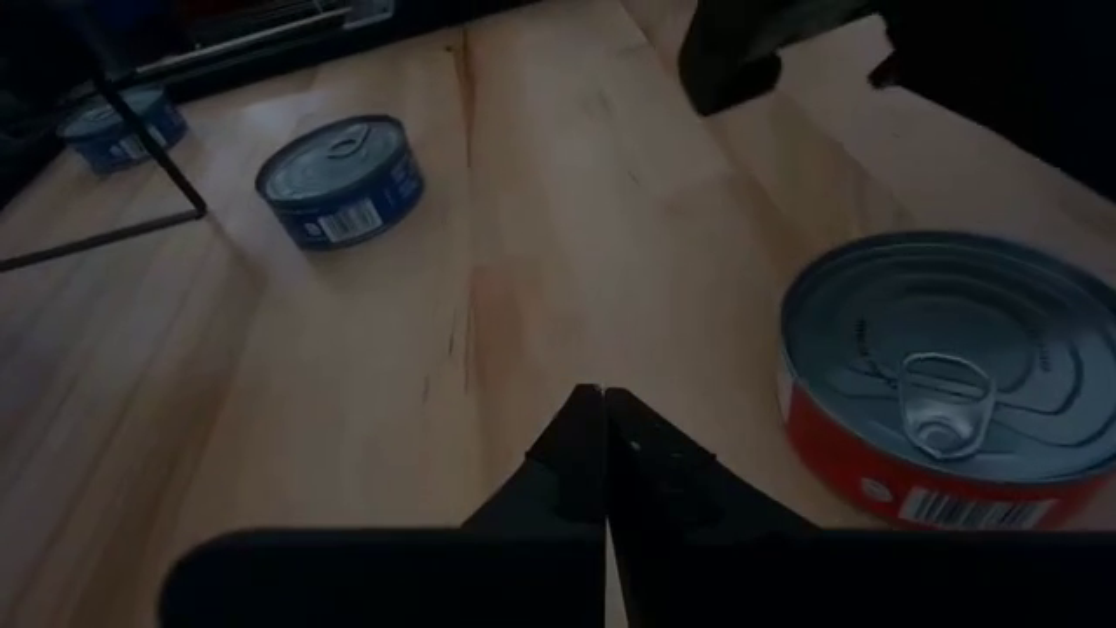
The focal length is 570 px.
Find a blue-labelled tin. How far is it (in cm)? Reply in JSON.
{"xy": [339, 182], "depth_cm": 28.6}
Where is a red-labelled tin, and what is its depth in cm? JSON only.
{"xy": [947, 382], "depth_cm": 13.7}
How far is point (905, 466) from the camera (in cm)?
12.8
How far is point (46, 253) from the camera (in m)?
0.371
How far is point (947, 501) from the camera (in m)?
0.129
